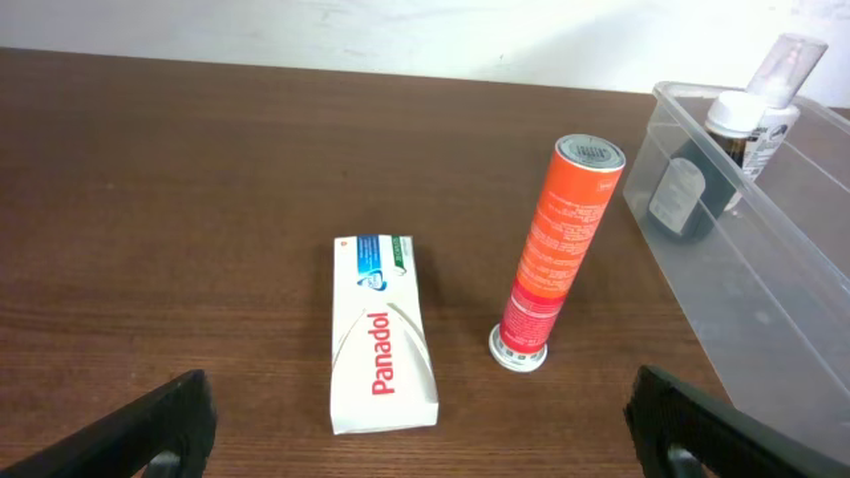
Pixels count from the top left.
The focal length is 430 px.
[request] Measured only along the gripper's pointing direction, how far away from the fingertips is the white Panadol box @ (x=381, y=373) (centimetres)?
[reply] 9.0 centimetres
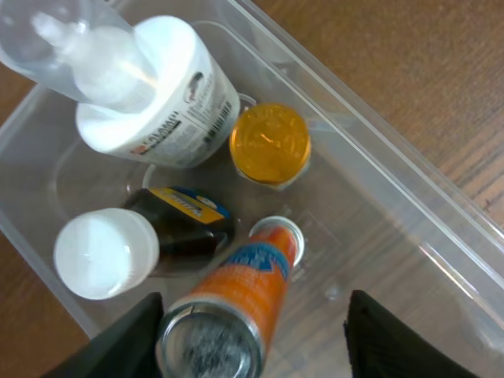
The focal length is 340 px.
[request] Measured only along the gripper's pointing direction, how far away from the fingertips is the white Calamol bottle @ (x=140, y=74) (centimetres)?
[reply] 5.5 centimetres
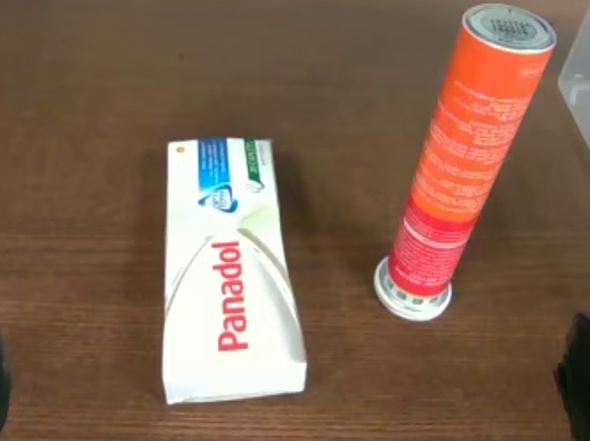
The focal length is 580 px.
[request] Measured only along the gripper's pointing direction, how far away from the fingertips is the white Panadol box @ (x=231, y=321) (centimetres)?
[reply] 9.0 centimetres
